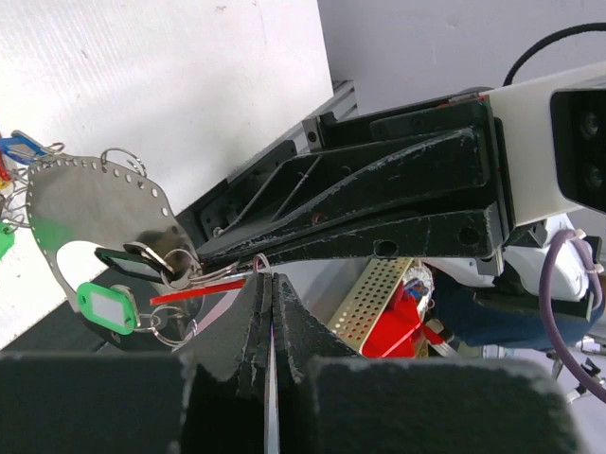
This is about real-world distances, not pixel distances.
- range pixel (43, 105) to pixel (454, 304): 0.86 meters
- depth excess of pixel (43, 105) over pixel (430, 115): 0.13 meters
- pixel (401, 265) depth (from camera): 0.80 meters
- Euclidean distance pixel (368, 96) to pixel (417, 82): 0.08 meters
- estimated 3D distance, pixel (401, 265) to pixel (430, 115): 0.66 meters
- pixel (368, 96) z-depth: 0.71 meters
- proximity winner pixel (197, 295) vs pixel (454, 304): pixel (197, 295)
